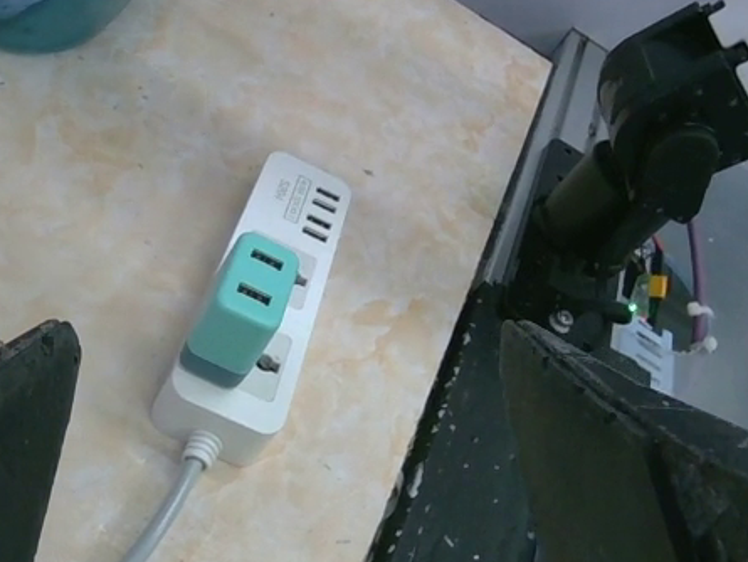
**Question:** To move the teal plug @ (241, 318) to the centre of the picture, should it be slid left or right?
**Answer:** Right

**Question:** If the robot turned its wrist camera as little as possible so that the teal plug @ (241, 318) just slipped out of view, would it turn right or left?
**Answer:** Right

